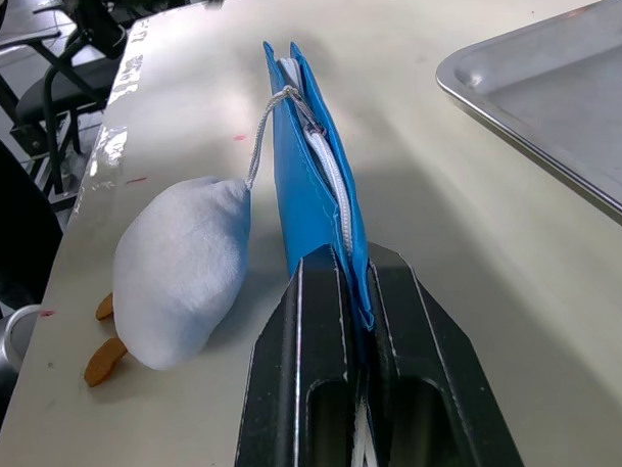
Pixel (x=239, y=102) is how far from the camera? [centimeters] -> 34.0 centimeters.
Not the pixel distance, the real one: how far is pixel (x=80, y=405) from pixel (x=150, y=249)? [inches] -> Roughly 2.8 inches in a straight line.
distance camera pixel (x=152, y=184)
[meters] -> Its depth is about 0.274 meters.
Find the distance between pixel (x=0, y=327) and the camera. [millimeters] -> It's about 334 millimeters away.
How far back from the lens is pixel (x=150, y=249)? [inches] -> It's about 6.0 inches away.
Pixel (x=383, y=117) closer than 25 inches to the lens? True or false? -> True.
